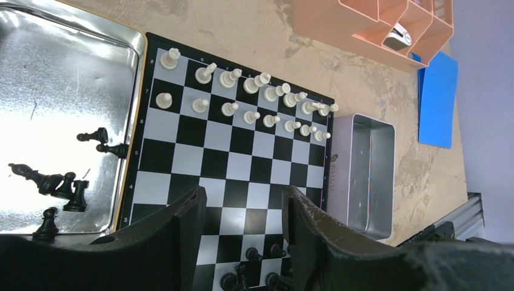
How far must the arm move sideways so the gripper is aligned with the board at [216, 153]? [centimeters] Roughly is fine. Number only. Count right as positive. -4
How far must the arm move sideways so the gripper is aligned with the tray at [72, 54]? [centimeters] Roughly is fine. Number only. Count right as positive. -17
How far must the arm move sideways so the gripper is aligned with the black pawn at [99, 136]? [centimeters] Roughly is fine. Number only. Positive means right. -15
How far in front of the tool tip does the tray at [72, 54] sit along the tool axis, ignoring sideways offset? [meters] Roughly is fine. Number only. 0.14
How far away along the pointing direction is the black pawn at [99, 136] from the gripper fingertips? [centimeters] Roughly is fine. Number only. 9
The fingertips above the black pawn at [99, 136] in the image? no
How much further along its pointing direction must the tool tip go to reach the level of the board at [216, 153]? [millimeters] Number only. 116
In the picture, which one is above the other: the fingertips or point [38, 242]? the fingertips
